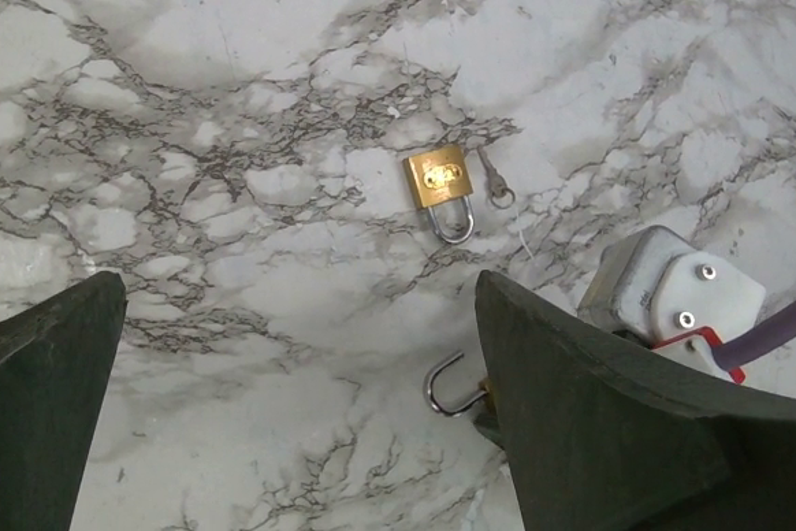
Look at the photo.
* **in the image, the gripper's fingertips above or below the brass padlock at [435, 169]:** below
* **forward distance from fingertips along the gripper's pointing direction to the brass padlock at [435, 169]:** 0.158 metres
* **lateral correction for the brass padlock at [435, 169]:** right 0.072 metres
